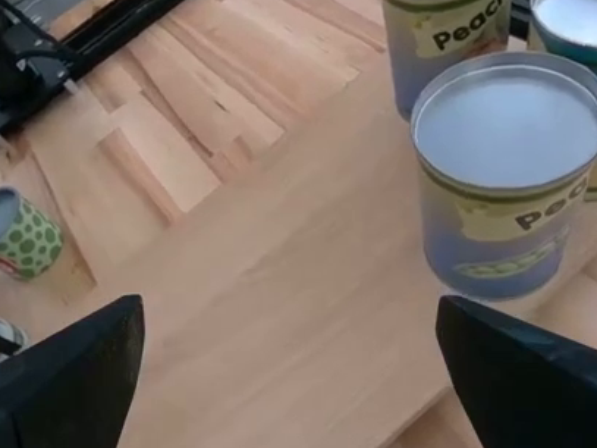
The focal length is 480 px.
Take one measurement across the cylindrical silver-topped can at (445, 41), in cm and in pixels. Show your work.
Physical span: about 6.3 cm
Endpoints: (387, 41), (506, 41)
Apparent span = 506 - 387 = 119 px
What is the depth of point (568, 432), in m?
0.07
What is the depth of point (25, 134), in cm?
56.2
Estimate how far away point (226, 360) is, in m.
0.27
